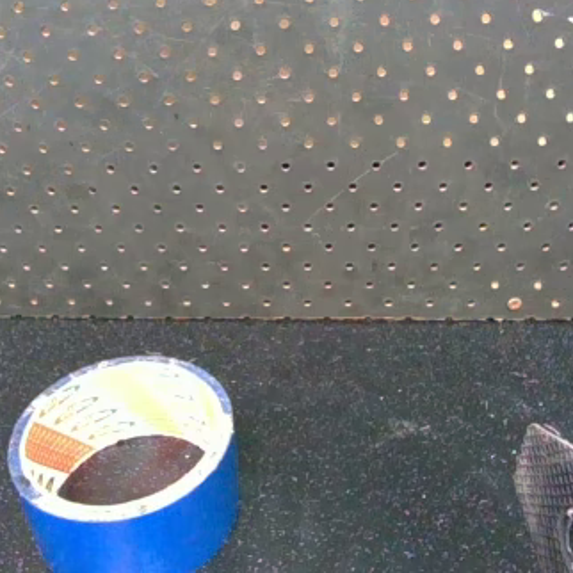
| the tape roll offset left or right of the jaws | 6.7 centimeters left |
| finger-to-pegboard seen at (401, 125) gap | 25.3 centimeters |
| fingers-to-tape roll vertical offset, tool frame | 14.9 centimeters down |
